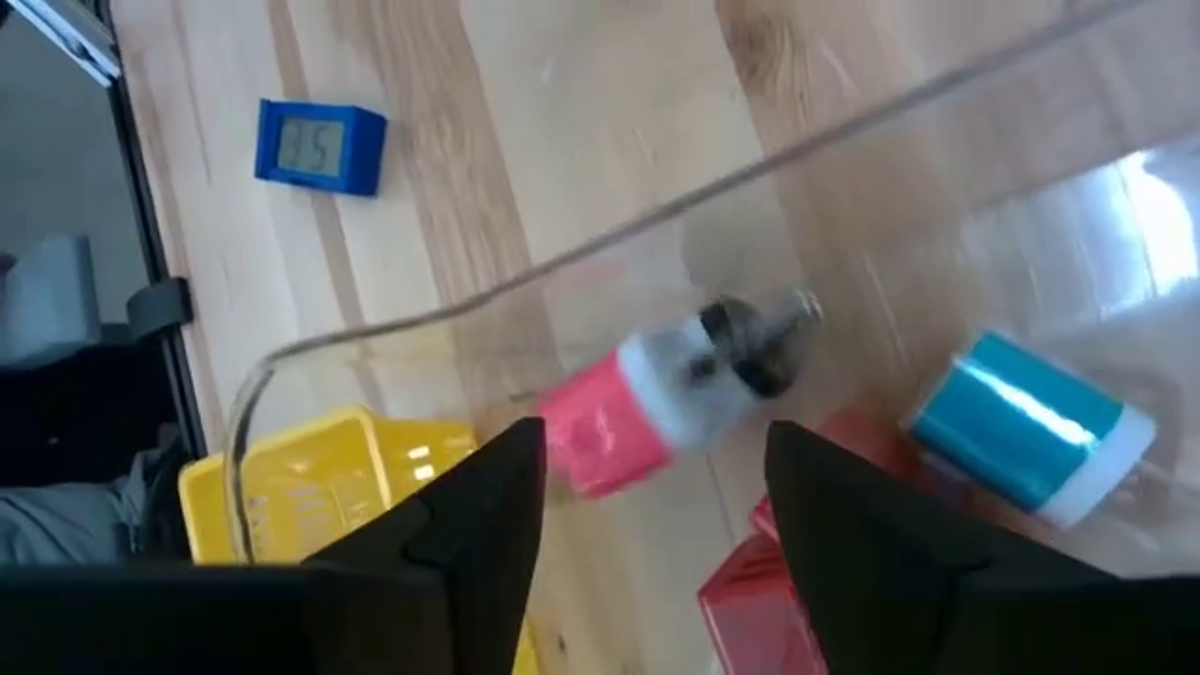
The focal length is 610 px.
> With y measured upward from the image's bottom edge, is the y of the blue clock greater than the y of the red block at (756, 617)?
Yes.
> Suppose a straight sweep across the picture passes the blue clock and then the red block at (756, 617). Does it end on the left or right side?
Right.
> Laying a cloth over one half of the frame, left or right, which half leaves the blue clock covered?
Left.
